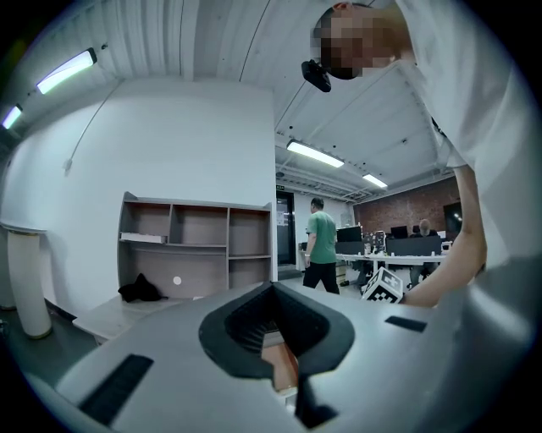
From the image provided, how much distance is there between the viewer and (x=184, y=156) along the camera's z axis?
2.539 feet

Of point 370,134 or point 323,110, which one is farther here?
point 370,134

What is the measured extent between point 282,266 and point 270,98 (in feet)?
13.713

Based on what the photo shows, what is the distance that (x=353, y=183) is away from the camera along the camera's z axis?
3.979m

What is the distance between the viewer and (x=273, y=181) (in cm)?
102.1

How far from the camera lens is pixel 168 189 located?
707mm

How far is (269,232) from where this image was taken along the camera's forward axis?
80.4 centimetres

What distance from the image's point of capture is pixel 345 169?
282.2 cm

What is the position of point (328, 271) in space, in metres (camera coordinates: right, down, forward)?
(0.746, 0.715, 1.510)

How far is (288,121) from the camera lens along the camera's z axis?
1.819m

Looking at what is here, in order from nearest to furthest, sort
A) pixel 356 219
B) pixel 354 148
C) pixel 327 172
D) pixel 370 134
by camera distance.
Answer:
pixel 370 134 < pixel 354 148 < pixel 327 172 < pixel 356 219

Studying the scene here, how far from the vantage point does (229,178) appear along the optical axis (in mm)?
885

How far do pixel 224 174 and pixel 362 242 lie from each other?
2.554 metres

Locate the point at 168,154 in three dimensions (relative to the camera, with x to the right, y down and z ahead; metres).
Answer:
(-0.751, -0.462, 0.728)

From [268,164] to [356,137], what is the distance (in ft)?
7.469

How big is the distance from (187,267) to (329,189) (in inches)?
190.42

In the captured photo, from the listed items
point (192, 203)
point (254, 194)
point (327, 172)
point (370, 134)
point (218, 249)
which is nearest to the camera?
point (192, 203)

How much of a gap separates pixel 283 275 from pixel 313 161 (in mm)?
3278

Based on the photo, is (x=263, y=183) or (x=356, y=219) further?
(x=356, y=219)

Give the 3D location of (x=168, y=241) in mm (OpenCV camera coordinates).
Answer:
(-523, 123, 541)

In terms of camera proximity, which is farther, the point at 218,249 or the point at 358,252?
the point at 358,252

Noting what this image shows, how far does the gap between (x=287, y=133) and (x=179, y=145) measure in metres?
1.939

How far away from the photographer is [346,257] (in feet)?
7.831
